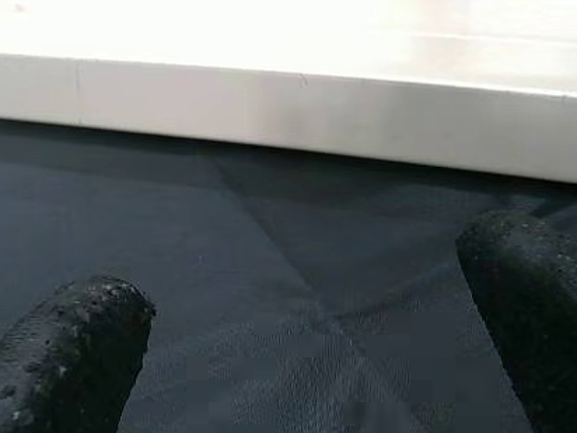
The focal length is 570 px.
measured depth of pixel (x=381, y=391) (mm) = 155
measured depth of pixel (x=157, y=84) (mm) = 228
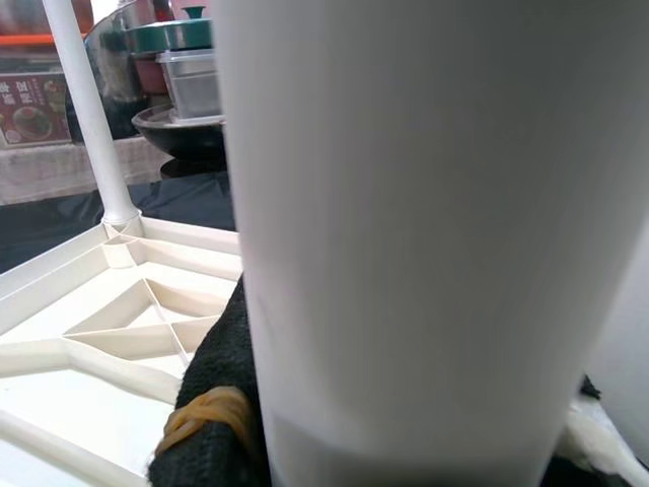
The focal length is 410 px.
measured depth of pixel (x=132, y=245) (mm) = 487
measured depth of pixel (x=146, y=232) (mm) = 515
